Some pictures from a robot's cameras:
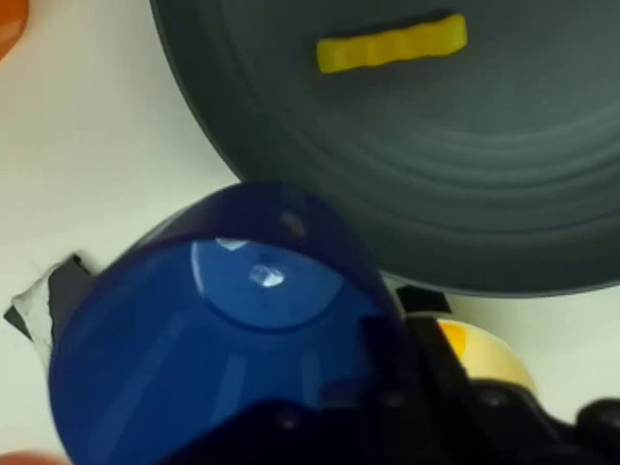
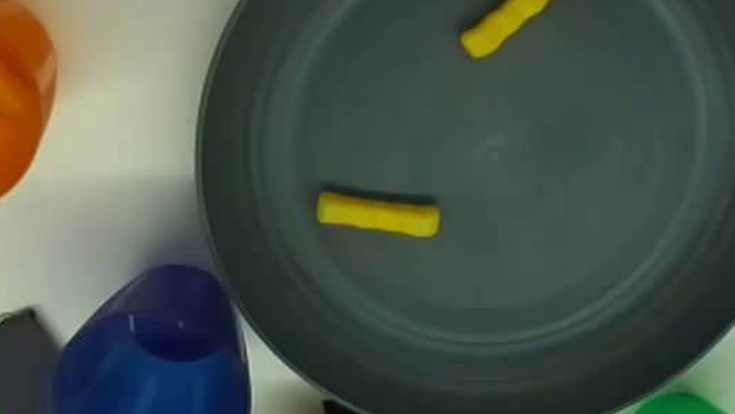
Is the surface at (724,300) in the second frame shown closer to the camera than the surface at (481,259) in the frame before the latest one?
no
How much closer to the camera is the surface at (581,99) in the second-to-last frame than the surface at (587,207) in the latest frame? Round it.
7 in
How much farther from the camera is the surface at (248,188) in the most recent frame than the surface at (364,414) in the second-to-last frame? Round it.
13 in
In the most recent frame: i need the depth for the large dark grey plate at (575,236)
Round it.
18 in
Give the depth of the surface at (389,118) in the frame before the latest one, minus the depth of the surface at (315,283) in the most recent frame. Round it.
-7 in
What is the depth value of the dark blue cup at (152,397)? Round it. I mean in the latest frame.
16 in
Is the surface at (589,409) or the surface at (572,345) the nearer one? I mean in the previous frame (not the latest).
the surface at (589,409)
